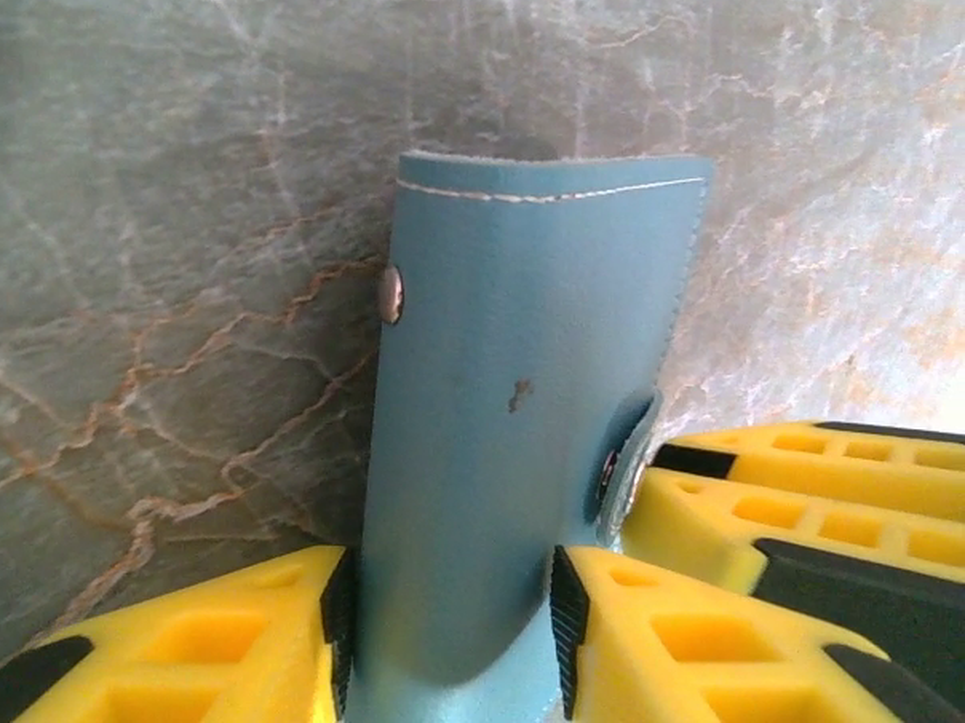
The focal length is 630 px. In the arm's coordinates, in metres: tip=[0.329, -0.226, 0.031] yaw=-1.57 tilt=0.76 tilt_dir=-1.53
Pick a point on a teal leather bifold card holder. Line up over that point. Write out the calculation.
Teal leather bifold card holder: at (518, 372)
Going straight down, the gripper lands at: (454, 573)
Error right in the image: about 0.002 m
Error up in the image: about 0.037 m
Image right, in the arm's axes = (cos(yaw), sin(yaw)) = (cos(-1.57), sin(-1.57)) = (0.001, -1.000)
Image up, in the arm's axes = (-sin(yaw), cos(yaw)) = (1.000, 0.001)
Move = error right * image right + error up * image up = 0.002 * (0.001, -1.000) + 0.037 * (1.000, 0.001) = (0.037, -0.002) m
Goal = tip + move = (0.329, -0.226) + (0.037, -0.002) = (0.366, -0.228) m
Length of the move = sqrt(0.037^2 + (-0.002)^2) = 0.037 m
Already lined up (within 0.02 m)? 0.037 >= 0.02, so no
